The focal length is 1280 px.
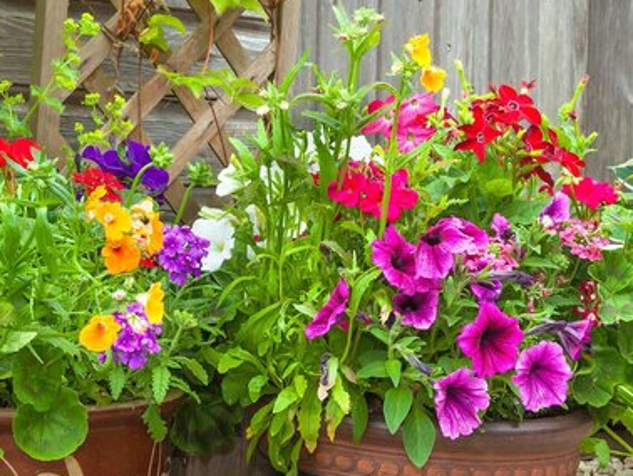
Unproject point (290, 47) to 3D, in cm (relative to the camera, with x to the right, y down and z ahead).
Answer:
(-5, -35, 237)

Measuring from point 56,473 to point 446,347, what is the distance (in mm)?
565

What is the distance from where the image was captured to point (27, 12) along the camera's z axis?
7.74 feet

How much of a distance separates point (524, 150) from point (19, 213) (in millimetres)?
752

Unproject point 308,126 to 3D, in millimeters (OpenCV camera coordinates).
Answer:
(-17, -245, 2823)

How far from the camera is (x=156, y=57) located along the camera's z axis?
2308 millimetres

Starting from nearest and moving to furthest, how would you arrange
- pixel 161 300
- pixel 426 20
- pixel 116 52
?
pixel 161 300 < pixel 116 52 < pixel 426 20

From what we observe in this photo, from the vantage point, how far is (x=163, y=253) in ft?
6.00

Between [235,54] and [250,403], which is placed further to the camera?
[235,54]

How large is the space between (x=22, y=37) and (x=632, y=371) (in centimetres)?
124

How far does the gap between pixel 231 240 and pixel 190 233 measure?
0.40ft

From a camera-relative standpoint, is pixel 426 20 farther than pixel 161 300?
Yes

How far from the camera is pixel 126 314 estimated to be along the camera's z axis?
1.65m

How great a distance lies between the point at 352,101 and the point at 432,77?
0.12 metres

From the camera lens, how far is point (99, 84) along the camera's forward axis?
2238 mm

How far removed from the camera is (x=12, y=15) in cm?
234

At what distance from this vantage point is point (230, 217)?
1.98 metres

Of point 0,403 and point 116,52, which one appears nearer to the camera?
point 0,403

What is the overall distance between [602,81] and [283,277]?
5.80 ft

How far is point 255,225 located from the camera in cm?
202

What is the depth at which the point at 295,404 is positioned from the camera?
1.79 metres

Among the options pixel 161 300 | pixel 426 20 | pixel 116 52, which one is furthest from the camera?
pixel 426 20

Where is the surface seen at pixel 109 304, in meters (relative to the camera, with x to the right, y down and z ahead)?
(-0.28, 0.09, 1.74)
